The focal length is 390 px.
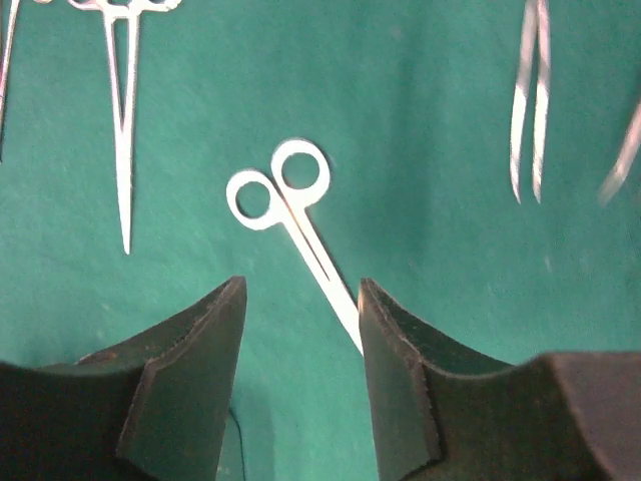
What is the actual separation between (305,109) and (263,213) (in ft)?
0.18

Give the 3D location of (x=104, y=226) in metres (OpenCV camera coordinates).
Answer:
(-0.124, -0.006, 0.225)

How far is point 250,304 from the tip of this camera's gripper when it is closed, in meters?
0.07

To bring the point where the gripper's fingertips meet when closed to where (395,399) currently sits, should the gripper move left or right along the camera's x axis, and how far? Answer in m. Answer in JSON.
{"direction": "right", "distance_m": 0.023}

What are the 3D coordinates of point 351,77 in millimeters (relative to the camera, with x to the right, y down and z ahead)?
(15, -72, 174)

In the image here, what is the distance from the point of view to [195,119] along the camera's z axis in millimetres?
197

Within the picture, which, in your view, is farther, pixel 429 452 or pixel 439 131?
pixel 439 131

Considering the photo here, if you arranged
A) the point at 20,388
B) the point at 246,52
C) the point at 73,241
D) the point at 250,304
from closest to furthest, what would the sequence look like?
the point at 20,388, the point at 246,52, the point at 250,304, the point at 73,241

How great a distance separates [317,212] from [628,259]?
135 mm

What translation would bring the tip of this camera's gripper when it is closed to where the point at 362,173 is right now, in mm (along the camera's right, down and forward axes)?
(27, -49, 33)

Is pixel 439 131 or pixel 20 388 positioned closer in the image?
pixel 20 388

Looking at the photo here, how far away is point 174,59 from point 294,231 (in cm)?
10.5

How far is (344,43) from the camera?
0.17 m

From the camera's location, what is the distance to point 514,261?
0.566 feet

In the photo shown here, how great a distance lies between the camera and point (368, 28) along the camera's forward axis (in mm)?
167

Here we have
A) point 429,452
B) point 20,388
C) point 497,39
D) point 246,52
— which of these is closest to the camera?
point 20,388

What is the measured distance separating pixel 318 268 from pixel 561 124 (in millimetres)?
122

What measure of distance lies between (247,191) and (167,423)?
0.449 ft

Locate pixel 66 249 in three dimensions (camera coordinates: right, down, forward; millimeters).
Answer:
(-154, 7, 236)

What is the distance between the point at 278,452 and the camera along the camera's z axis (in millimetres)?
229

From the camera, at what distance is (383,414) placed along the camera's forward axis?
0.10 m

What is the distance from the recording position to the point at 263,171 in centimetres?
19.4

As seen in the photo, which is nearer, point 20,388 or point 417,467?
point 20,388

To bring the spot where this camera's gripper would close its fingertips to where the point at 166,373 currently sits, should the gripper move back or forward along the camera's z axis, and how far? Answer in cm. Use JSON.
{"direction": "back", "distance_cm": 7.5}

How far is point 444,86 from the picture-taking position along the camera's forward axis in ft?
0.54

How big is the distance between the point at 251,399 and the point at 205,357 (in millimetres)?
142

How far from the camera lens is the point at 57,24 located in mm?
205
